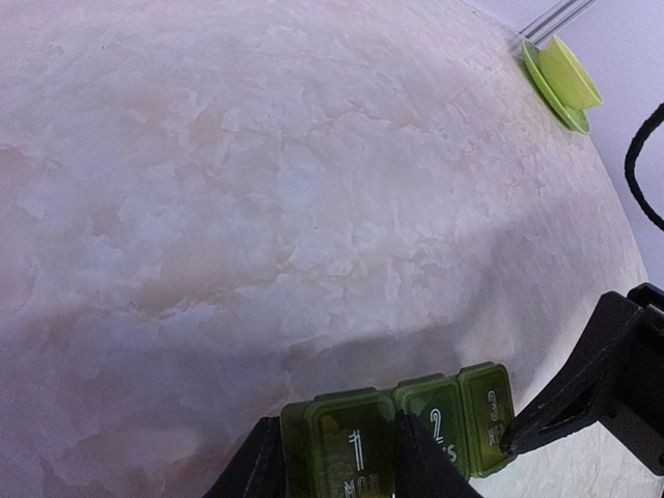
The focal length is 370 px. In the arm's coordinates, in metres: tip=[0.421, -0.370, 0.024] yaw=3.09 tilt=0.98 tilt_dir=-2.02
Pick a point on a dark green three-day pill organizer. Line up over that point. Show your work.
Dark green three-day pill organizer: at (339, 443)
Going straight down, the gripper lands at: (337, 431)
Gap right in the picture ≈ -0.004 m
Gap up in the picture ≈ -0.003 m
Picture right, in the arm's axes = (cos(yaw), sin(yaw)) = (cos(3.09), sin(3.09)) = (-0.999, 0.052)
Picture up, in the arm's axes = (-sin(yaw), cos(yaw)) = (-0.052, -0.999)
Move = gap right * picture right + gap up * picture up = -0.004 * (-0.999, 0.052) + (-0.003) * (-0.052, -0.999) = (0.004, 0.003) m
New position = tip + move = (0.421, -0.370) + (0.004, 0.003) = (0.425, -0.367) m
Length of the move = sqrt(0.004^2 + 0.003^2) = 0.005 m
Lined up before moving (within 0.02 m)? 0.005 < 0.02, so yes
